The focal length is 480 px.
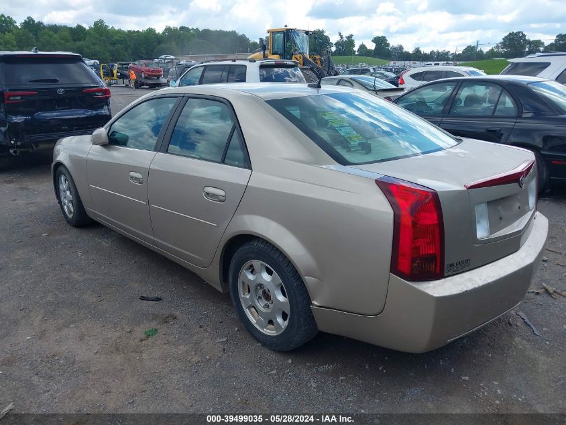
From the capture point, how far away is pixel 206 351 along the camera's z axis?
3.03 m

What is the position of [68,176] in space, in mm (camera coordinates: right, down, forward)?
(-2263, -381, 5037)

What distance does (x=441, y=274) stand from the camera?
7.54 ft

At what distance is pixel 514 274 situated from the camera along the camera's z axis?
2521 millimetres

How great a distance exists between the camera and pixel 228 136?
3.17m

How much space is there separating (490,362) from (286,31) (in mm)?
22383

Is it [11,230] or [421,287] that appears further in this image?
[11,230]

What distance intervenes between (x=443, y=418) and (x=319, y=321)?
786 millimetres

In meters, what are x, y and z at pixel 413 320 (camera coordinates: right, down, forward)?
(0.63, 0.52, 2.30)

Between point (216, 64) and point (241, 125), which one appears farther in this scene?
point (216, 64)

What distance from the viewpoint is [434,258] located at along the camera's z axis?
2.27 m

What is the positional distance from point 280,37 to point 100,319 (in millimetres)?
21932

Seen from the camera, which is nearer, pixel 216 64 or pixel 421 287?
pixel 421 287

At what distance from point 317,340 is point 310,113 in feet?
4.83

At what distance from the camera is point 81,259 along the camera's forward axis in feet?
14.7

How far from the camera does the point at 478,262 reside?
7.94 feet

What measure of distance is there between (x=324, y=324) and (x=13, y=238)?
12.9 feet

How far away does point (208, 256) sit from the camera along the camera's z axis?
326 cm

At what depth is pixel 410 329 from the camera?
91.9 inches

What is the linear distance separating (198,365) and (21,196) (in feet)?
16.6

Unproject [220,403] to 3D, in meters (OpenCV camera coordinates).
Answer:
(-0.33, 1.02, 2.56)

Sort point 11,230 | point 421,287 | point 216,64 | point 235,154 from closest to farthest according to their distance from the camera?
point 421,287 < point 235,154 < point 11,230 < point 216,64

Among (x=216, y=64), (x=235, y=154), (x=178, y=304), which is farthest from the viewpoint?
(x=216, y=64)
